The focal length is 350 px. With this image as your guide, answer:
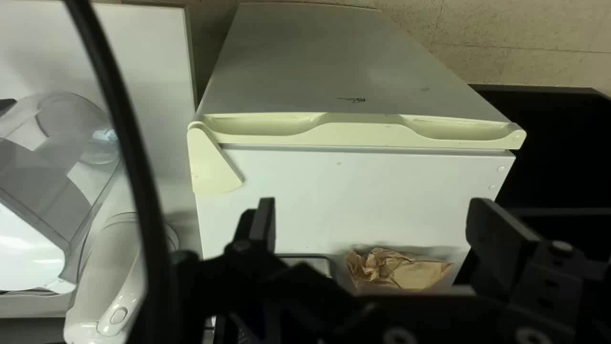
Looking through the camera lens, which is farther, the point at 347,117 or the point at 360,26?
the point at 360,26

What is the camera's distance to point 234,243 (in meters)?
0.12

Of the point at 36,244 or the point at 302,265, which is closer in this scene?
the point at 302,265

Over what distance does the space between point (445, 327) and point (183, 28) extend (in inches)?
21.62

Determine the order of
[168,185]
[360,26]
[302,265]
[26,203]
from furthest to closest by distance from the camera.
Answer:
[360,26] > [168,185] > [26,203] > [302,265]

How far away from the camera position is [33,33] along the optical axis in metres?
0.51

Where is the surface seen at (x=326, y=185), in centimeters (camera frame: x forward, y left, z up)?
(52.1, -3.2, -2.0)

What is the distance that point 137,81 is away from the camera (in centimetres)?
56.5

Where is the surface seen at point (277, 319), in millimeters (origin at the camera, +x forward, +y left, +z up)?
(95, 8, -40)

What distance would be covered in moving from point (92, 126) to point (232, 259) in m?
0.59

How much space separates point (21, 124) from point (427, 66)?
26.60 inches

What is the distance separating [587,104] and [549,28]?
30.4 centimetres

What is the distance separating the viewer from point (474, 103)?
53.5 cm

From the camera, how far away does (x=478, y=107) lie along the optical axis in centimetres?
52.2

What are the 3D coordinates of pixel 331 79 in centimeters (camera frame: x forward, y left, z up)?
(58.1, -4.4, 15.4)

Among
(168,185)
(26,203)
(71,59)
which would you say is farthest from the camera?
(168,185)

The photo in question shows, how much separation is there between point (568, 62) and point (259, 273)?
168.2 centimetres

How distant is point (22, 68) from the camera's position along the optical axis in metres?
0.54

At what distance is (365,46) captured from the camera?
0.77 m

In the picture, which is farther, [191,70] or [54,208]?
[191,70]

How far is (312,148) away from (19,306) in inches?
34.88

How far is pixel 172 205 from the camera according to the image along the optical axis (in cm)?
71.6

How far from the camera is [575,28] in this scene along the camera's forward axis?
1278mm
